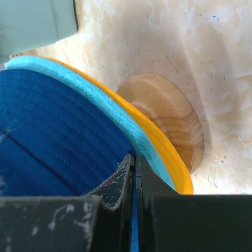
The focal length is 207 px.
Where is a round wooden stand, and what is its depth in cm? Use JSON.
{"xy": [168, 110], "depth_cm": 22.4}
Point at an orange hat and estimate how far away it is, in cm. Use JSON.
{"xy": [157, 142], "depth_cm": 15.4}
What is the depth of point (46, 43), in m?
0.320
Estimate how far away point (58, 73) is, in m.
0.163
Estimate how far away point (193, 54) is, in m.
0.195
